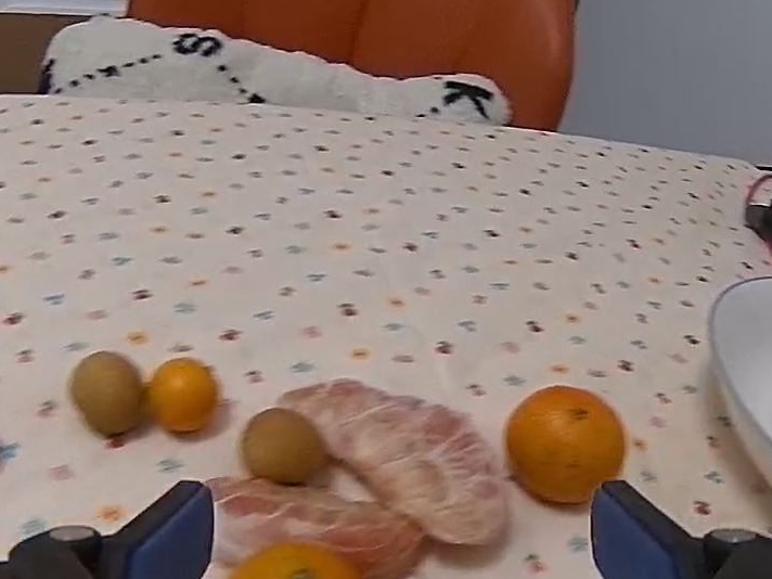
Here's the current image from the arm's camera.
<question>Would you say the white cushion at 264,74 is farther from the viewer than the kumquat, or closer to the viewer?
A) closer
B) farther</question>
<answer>B</answer>
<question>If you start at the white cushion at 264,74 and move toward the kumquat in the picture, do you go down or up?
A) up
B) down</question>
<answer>B</answer>
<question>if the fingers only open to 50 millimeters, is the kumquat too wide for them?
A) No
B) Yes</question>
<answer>A</answer>
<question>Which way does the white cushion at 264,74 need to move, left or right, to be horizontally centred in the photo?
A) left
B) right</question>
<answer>B</answer>
